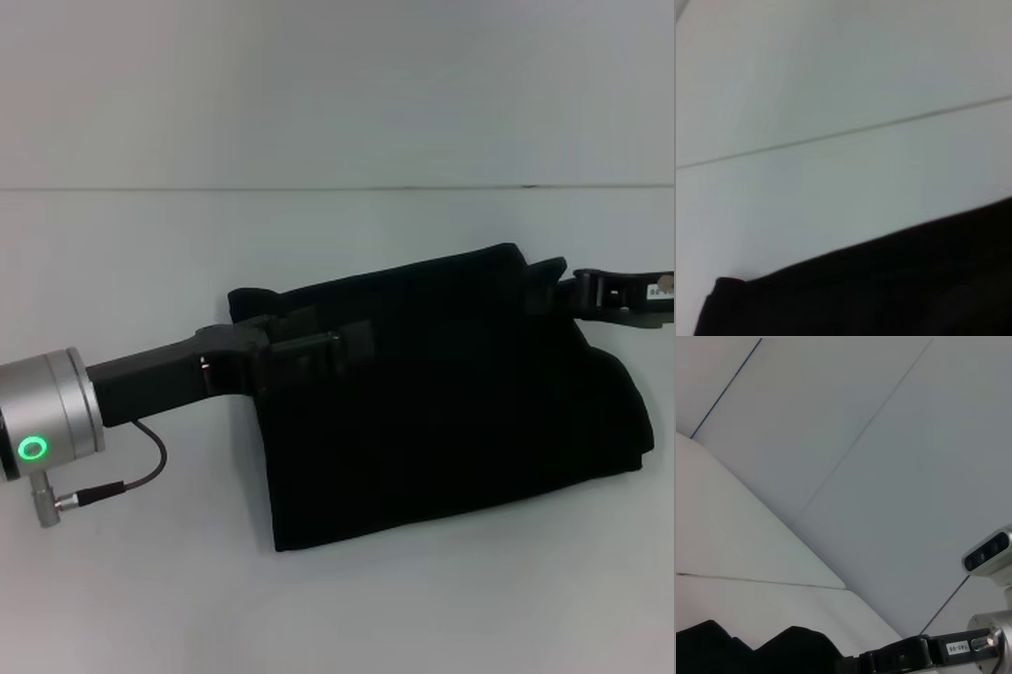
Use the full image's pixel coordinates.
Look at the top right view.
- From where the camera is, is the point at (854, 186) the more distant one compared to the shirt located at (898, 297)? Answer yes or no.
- Yes.
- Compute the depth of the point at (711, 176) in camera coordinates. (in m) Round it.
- About 0.50 m.
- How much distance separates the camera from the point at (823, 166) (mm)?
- About 402 mm.
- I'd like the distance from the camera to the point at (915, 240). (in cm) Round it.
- About 30 cm.
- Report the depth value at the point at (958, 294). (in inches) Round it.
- About 10 in.
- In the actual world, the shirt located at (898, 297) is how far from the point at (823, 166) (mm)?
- About 148 mm.
